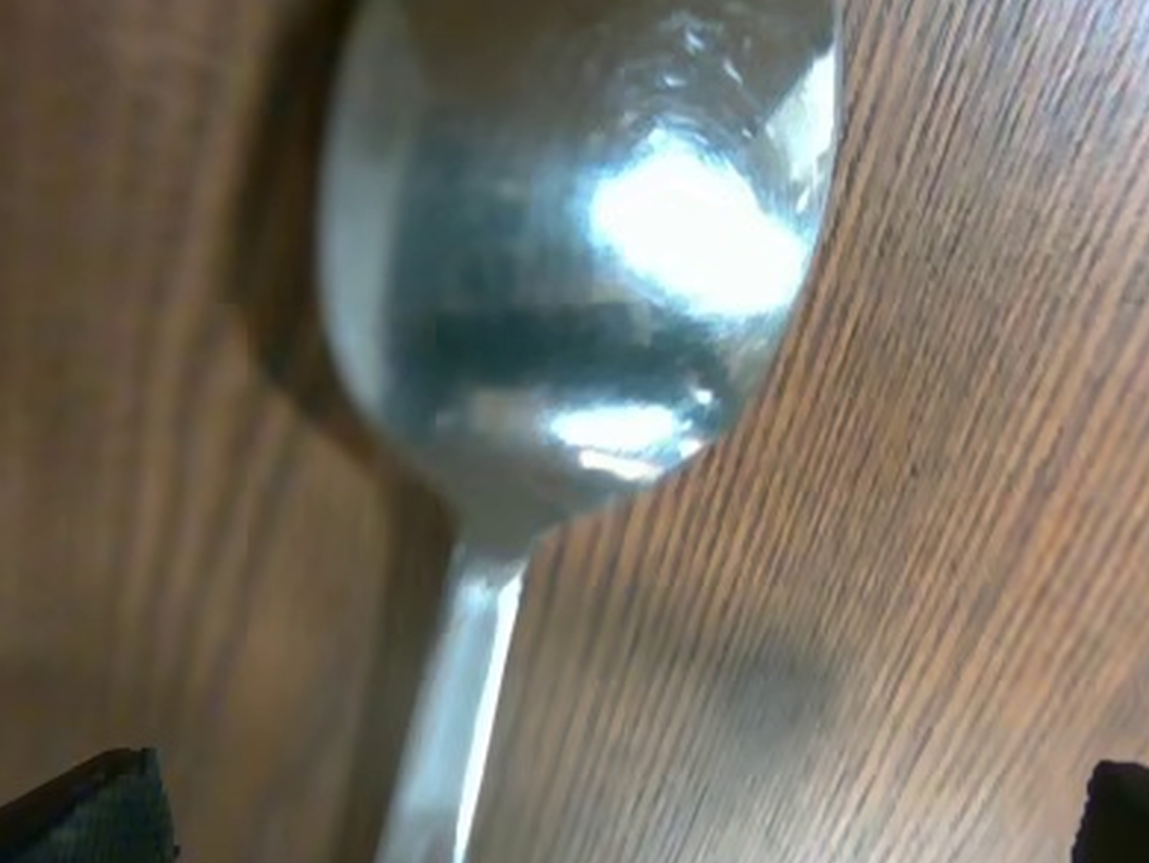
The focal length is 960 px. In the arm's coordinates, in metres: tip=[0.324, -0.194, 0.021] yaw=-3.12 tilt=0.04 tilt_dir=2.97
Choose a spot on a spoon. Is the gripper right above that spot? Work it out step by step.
Spoon: at (587, 101)
Going straight down, the gripper lands at: (607, 649)
Error right in the picture ≈ -0.002 m
Error up in the picture ≈ 0.065 m
Picture right, in the arm's axes = (cos(yaw), sin(yaw)) = (cos(-3.12), sin(-3.12)) = (-1.000, -0.022)
Picture up, in the arm's axes = (-sin(yaw), cos(yaw)) = (0.022, -1.000)
Move = error right · picture right + error up · picture up = -0.002 · (-1.000, -0.022) + 0.065 · (0.022, -1.000) = (0.003, -0.065) m
Target = tip + move = (0.324, -0.194) + (0.003, -0.065) = (0.327, -0.259) m
Distance to move = √(0.003² + (-0.065)²) = 0.065 m
Lined up (within 0.02 m)? 0.065 ≥ 0.02, so no
